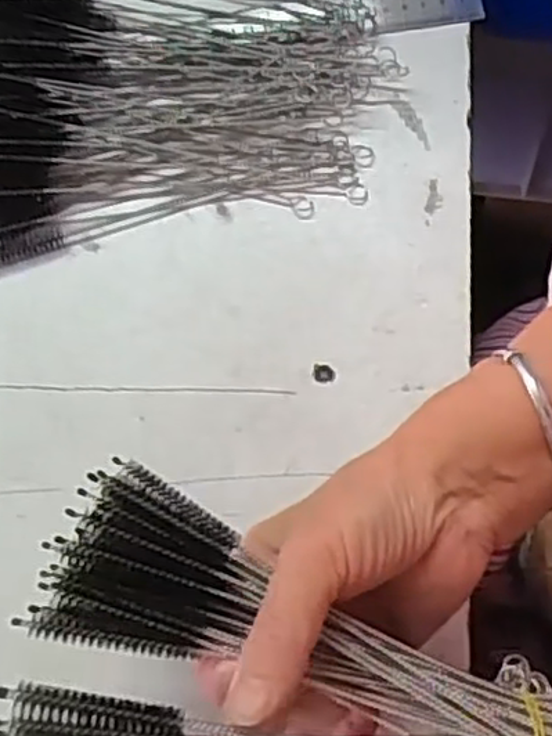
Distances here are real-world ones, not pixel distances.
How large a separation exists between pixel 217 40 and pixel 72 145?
91mm

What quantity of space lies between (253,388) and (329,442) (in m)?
0.043

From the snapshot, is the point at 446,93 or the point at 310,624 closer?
the point at 310,624

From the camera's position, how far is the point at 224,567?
30.0 centimetres

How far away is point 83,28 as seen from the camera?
43.6 centimetres

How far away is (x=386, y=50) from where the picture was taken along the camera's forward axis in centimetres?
42.2

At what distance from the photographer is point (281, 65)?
0.423m

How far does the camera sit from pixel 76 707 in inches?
10.67

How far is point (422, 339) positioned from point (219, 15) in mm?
199

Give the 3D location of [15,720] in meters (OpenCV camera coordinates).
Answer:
(-0.074, 0.101, 0.266)

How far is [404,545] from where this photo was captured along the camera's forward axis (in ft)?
0.964

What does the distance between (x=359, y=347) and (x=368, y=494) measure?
11.0 centimetres

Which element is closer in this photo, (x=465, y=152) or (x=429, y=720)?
(x=429, y=720)

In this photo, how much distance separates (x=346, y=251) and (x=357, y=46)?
0.356ft

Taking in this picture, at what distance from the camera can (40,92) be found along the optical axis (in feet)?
1.386

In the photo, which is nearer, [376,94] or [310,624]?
[310,624]

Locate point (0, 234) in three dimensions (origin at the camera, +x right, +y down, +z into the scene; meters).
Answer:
(-0.131, -0.065, 0.424)

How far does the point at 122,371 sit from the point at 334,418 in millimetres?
100

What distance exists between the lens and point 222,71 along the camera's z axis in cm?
42.6

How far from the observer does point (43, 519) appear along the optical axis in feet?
1.298

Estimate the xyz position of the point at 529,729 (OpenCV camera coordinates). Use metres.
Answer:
(0.086, 0.122, 0.294)
